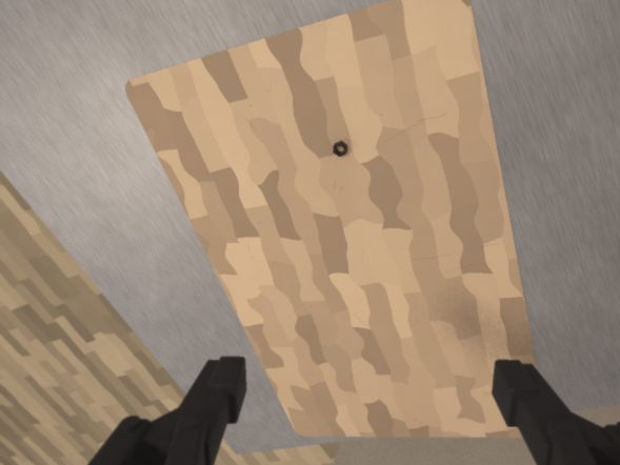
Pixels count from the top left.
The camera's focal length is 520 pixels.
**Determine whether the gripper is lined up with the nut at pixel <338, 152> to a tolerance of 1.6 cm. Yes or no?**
no

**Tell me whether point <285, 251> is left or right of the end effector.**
left

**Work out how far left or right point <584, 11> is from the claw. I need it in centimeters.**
13.1 cm right

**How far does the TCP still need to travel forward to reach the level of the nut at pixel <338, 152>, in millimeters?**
approx. 234 mm

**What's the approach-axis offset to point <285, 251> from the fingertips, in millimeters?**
approx. 274 mm

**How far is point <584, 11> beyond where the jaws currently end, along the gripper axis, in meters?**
approx. 0.176 m

